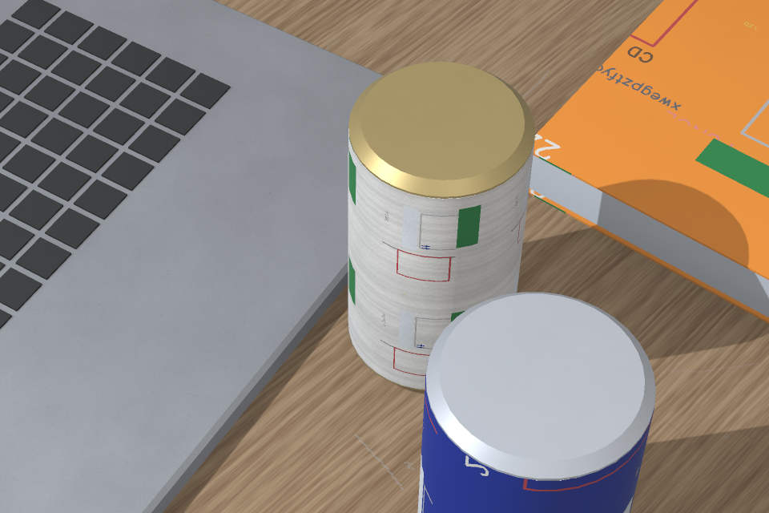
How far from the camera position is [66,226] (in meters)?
0.730

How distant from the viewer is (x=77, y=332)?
697 millimetres

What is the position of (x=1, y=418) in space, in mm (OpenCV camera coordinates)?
(-145, 61, 670)

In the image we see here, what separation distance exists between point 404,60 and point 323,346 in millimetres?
169

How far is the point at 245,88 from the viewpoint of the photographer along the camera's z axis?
0.785m

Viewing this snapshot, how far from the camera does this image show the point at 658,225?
727mm

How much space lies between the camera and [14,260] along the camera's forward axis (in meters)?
0.720

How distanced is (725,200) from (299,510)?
219 millimetres

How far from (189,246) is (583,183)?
0.545 feet

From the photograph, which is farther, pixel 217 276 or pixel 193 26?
pixel 193 26

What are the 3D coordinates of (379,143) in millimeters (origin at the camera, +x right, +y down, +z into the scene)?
(-2, -39, 613)

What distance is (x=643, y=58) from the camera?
0.782m

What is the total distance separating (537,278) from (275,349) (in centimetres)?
11.7

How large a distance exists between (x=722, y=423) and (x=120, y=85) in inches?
11.87

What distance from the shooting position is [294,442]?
67.9cm

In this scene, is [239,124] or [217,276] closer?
[217,276]

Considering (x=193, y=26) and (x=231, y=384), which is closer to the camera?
(x=231, y=384)

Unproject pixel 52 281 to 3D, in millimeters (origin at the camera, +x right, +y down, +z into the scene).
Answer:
(-134, 10, 713)

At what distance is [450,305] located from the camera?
25.59 inches

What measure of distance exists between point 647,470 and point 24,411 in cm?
23.8

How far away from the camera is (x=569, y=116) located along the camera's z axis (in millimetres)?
758

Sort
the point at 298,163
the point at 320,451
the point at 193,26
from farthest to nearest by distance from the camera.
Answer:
the point at 193,26 → the point at 298,163 → the point at 320,451

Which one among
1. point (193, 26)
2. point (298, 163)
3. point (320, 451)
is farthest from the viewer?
point (193, 26)
